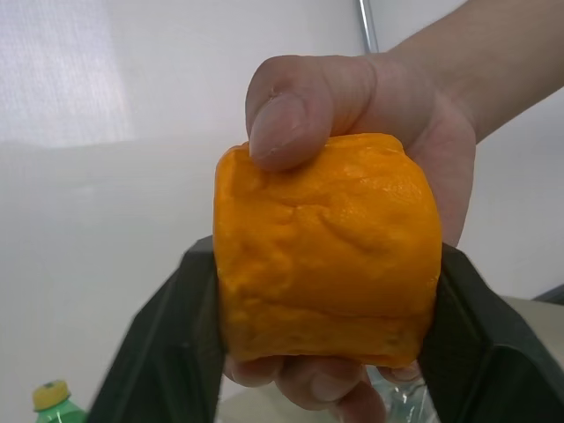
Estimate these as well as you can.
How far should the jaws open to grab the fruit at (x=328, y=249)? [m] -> Somewhere near 0.048 metres.
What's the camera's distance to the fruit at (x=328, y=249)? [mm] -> 71 millimetres or so.
